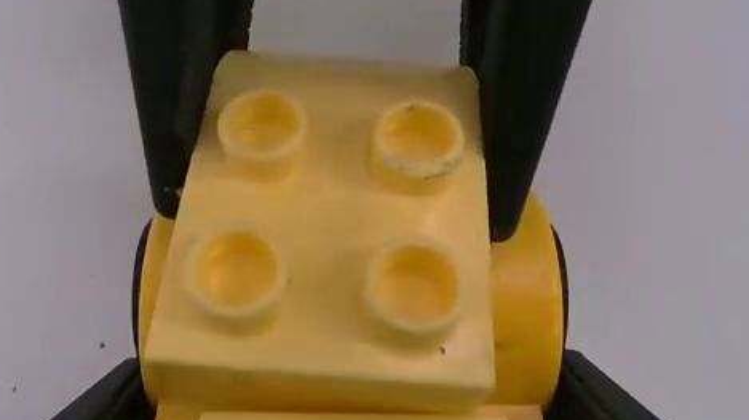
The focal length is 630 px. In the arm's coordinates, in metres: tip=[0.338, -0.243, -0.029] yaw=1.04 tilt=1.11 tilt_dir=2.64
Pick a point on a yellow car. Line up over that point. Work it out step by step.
Yellow car: at (524, 312)
Spot straight below the gripper: (349, 392)
Gap right in the picture ≈ 0.023 m
Gap up in the picture ≈ 0.003 m
Picture right, in the arm's axes = (cos(yaw), sin(yaw)) = (cos(1.04), sin(1.04)) = (0.506, 0.862)
Picture up, in the arm's axes = (-sin(yaw), cos(yaw)) = (-0.862, 0.506)
Move = gap right × picture right + gap up × picture up = 0.023 × (0.506, 0.862) + 0.003 × (-0.862, 0.506) = (0.009, 0.021) m
New position = tip + move = (0.338, -0.243) + (0.009, 0.021) = (0.347, -0.222) m
Length of the move = √(0.009² + 0.021²) = 0.023 m
Already lined up (within 0.02 m)? 0.023 ≥ 0.02, so no
